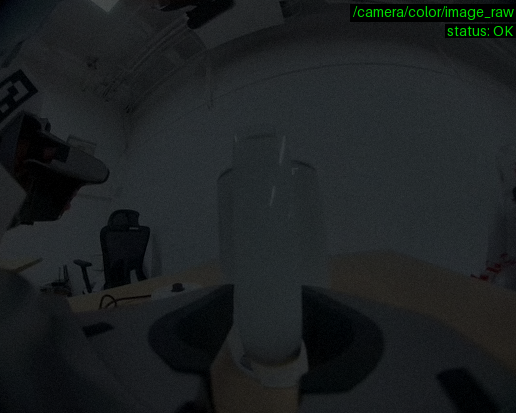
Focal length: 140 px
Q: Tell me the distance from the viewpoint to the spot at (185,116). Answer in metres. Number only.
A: 1.206
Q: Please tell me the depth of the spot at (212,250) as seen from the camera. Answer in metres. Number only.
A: 0.896
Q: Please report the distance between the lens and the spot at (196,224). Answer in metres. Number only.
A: 0.971
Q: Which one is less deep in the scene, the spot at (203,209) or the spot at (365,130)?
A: spot at (365,130)
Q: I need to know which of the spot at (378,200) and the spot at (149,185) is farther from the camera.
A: spot at (149,185)
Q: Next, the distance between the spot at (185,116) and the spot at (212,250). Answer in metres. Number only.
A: 1.246
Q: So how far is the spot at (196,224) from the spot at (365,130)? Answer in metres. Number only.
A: 1.206
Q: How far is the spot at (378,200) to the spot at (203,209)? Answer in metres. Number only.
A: 1.031
